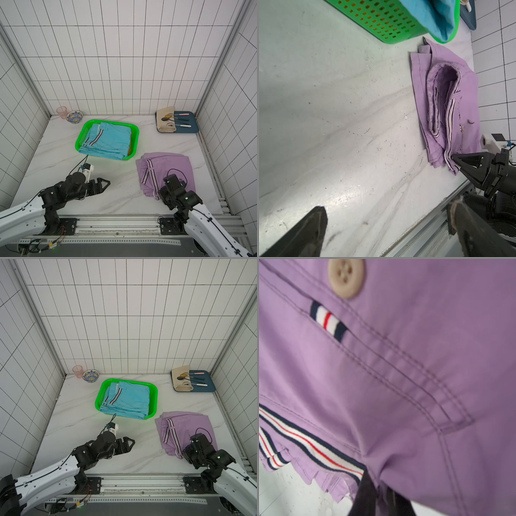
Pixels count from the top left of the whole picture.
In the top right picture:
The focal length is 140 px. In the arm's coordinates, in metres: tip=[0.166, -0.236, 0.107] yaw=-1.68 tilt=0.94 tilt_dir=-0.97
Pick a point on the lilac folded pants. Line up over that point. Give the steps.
Lilac folded pants: pixel (441, 93)
Going straight down, the gripper lands at: (382, 209)
Error right in the picture ≈ 0.256 m
Error up in the picture ≈ 0.143 m
Picture right, in the arm's axes = (cos(yaw), sin(yaw)) = (cos(-1.68), sin(-1.68)) = (-0.109, -0.994)
Picture up, in the arm's axes = (-sin(yaw), cos(yaw)) = (0.994, -0.109)
Move = error right × picture right + error up × picture up = 0.256 × (-0.109, -0.994) + 0.143 × (0.994, -0.109) = (0.114, -0.270) m
Target = tip + move = (0.166, -0.236) + (0.114, -0.270) = (0.280, -0.506) m
Distance to move = √(0.114² + (-0.270)²) = 0.293 m
Lined up before moving (within 0.02 m)? 0.293 ≥ 0.02, so no
